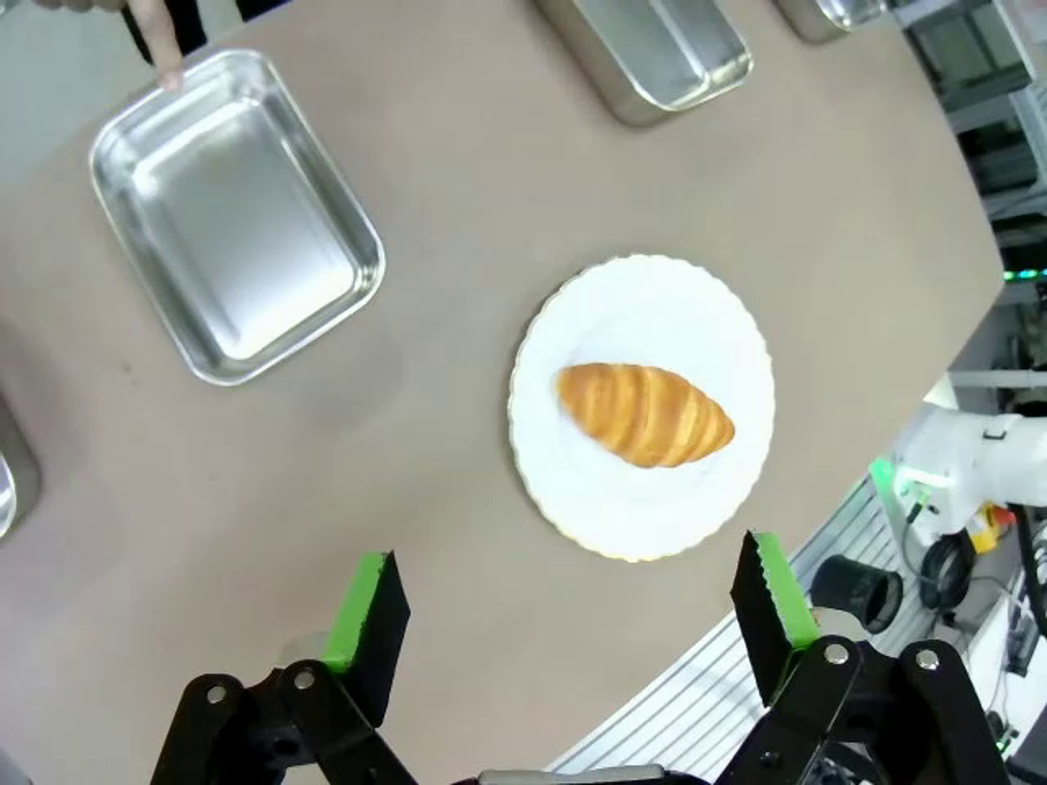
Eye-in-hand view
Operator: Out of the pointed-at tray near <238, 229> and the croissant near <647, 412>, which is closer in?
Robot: The pointed-at tray.
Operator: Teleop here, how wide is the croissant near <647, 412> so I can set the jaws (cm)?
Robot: 6.8 centimetres.
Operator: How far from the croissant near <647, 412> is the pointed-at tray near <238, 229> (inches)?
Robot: 11.4 inches.
